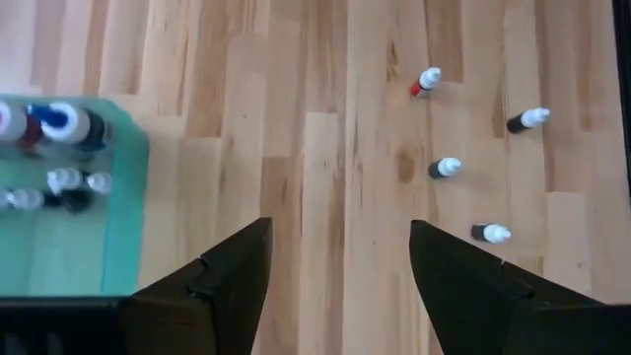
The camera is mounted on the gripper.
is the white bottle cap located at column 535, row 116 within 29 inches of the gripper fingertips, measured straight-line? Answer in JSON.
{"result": true}
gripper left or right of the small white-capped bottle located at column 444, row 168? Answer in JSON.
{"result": "left"}
